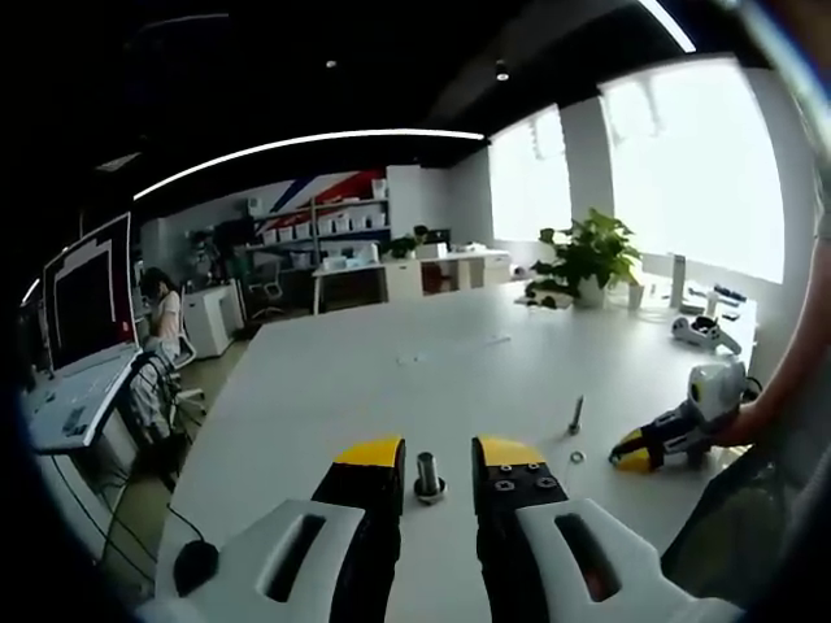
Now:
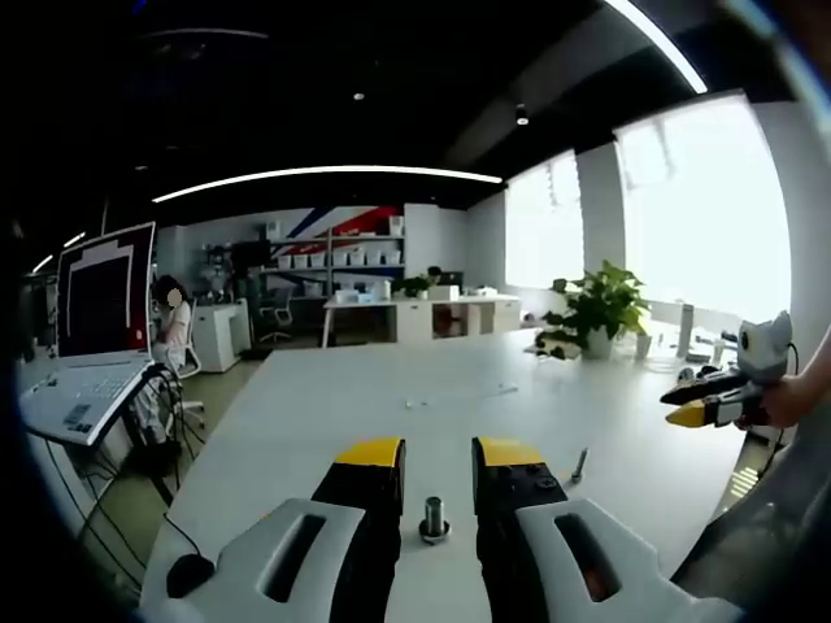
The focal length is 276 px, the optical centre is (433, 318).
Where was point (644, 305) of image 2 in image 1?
[635, 255]
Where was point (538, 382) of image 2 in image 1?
[530, 332]
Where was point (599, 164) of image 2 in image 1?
[583, 117]
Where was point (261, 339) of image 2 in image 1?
[253, 316]
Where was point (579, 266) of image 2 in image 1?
[567, 218]
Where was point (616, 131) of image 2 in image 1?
[600, 86]
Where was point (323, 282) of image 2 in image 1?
[310, 251]
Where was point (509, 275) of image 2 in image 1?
[497, 230]
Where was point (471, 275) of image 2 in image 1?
[459, 232]
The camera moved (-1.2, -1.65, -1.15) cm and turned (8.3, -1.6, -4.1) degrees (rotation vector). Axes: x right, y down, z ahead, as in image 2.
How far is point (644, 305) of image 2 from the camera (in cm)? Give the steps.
Match in image 1: (635, 255)
Lens distortion: too large to triangulate
Depth ≈ 74.5 cm
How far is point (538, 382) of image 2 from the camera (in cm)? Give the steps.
Match in image 1: (530, 332)
Lens distortion: small
Without the rotation = (530, 332) rotated by (-8.3, 1.6, 4.1) degrees = (538, 380)
Disparity in y = 380 - 382 = -2 px, too small to triangulate
Depth ≈ 69.8 cm
